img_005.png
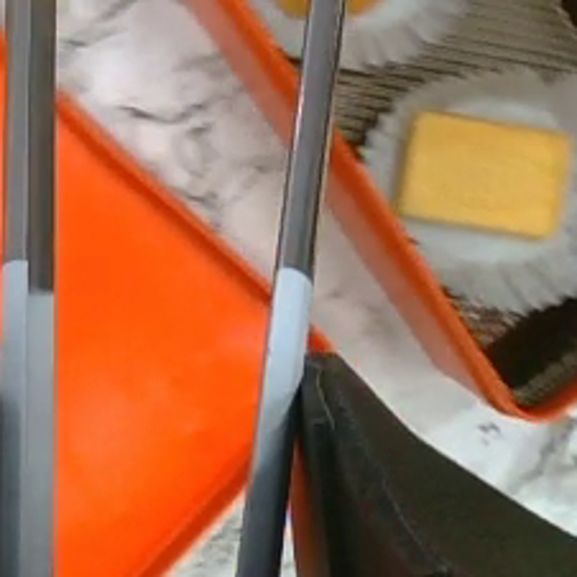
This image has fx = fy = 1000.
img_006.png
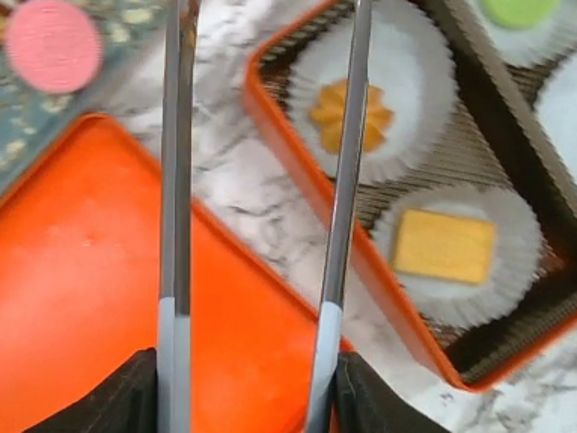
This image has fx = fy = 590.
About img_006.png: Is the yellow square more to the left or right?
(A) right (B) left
(A)
